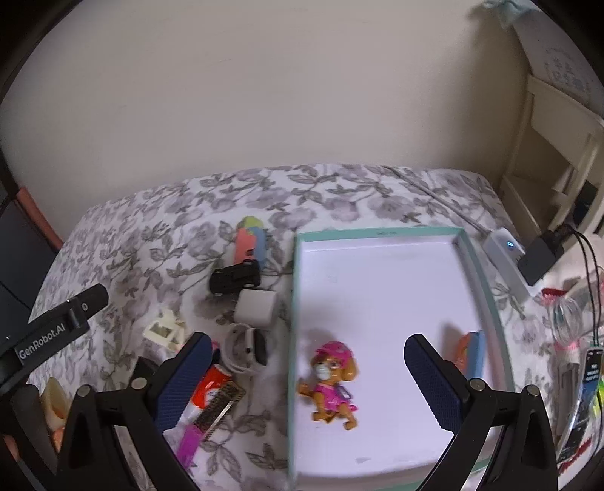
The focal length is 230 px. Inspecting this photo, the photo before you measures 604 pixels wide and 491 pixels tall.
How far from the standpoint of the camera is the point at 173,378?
68 mm

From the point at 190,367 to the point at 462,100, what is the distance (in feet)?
1.800

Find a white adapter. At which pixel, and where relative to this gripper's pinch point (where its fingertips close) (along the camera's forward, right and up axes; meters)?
(257, 308), offset (0.116, -0.054, -0.009)

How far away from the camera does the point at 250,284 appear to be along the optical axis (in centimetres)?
26.7

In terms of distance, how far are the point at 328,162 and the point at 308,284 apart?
29.4 centimetres

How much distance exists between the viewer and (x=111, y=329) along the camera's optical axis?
276 millimetres

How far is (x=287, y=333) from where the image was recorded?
251 millimetres

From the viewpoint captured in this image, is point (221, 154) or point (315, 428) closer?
point (315, 428)

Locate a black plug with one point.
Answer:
(536, 257)

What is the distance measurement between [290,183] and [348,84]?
0.730 ft

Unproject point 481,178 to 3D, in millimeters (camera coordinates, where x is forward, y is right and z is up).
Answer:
(370, 379, 190)

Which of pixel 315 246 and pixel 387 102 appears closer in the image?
pixel 315 246

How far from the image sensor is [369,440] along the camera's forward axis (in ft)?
0.560

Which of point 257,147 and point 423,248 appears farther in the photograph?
point 257,147

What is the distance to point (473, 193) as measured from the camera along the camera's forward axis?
35.0cm

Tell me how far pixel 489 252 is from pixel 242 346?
14.23 inches

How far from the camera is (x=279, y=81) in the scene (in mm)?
328

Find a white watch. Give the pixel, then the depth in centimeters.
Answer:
(247, 349), 21.2 centimeters

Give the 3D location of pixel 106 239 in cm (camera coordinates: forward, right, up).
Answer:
(42.7, -50.6, 6.8)

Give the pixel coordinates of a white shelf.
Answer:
(559, 151)

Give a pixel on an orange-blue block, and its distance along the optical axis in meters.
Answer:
(472, 353), 0.167 meters

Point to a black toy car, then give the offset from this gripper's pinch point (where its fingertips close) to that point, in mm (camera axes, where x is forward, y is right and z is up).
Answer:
(236, 280), offset (144, -85, 20)

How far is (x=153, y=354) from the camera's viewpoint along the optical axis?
0.249 meters
